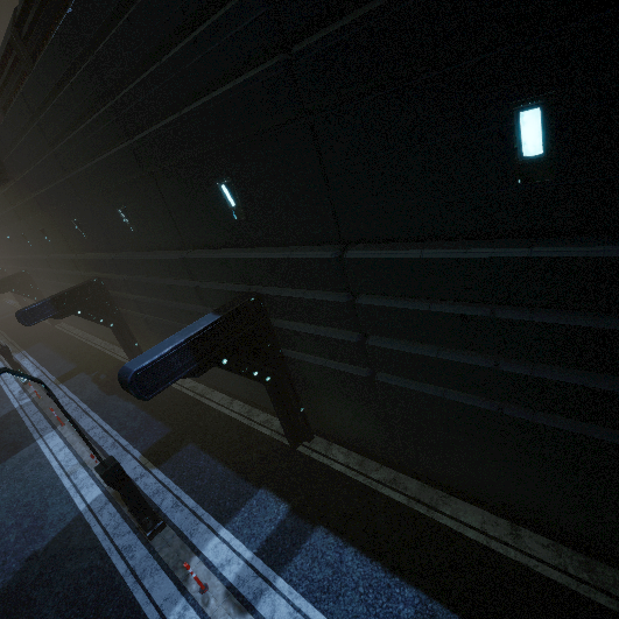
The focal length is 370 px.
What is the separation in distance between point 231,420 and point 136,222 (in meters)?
7.46

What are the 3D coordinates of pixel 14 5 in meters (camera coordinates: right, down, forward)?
(-24.73, -25.50, 32.77)

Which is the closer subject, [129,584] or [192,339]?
[192,339]

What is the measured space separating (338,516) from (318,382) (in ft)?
10.4

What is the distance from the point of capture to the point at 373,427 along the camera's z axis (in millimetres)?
9312

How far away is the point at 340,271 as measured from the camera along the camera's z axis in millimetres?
7178

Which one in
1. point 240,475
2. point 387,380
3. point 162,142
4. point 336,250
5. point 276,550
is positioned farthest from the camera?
point 240,475

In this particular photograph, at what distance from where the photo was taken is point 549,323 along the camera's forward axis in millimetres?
4954

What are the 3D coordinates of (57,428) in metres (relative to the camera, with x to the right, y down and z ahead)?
(-10.92, 5.18, 16.22)

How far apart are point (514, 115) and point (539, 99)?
27cm

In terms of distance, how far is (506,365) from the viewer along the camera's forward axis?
576cm

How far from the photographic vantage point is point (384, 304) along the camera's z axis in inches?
267

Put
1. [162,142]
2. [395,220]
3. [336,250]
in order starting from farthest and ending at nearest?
[162,142] > [336,250] > [395,220]

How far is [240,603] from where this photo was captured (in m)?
7.57

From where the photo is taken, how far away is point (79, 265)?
19.1 metres

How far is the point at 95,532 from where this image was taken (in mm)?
10409

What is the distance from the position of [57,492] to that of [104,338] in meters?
14.5

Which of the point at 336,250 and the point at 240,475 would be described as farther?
the point at 240,475

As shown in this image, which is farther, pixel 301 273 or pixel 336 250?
pixel 301 273

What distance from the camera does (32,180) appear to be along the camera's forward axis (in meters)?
17.2

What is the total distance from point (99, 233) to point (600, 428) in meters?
17.1

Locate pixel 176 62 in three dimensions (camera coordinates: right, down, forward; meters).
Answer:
(-2.51, -4.67, 7.29)

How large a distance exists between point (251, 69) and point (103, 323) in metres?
15.5
